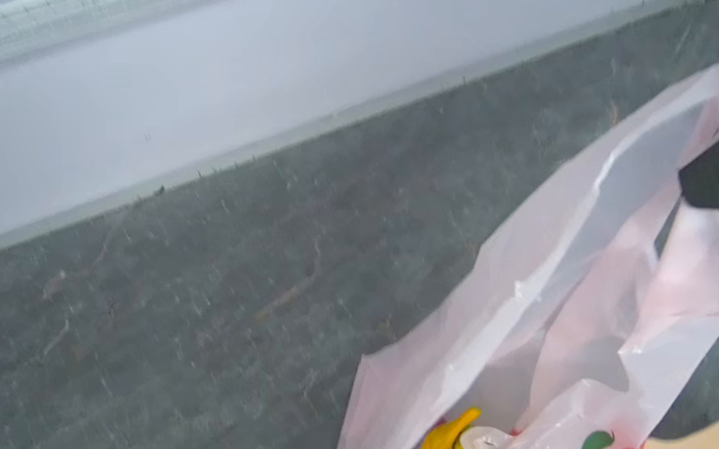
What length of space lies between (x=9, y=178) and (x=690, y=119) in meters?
0.629

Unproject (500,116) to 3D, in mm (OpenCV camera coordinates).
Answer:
(170, -117, 684)

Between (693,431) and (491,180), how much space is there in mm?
308

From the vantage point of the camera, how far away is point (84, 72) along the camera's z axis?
548 mm

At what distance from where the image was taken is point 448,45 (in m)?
0.706

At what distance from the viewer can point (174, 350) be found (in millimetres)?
528

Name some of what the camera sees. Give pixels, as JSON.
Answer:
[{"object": "yellow banana", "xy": [440, 441]}]

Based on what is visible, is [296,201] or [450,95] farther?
[450,95]

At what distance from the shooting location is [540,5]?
72.4 cm

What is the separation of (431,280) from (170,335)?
275 millimetres

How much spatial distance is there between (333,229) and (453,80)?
260 mm

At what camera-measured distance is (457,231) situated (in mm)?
593

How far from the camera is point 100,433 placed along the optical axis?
48.4cm

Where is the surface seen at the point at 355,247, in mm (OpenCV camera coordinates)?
(-4, 27, 587)

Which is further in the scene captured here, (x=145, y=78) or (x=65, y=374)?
(x=145, y=78)

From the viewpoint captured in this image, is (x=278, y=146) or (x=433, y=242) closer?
(x=433, y=242)

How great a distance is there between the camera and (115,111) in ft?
1.925

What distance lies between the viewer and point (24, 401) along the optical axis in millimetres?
504
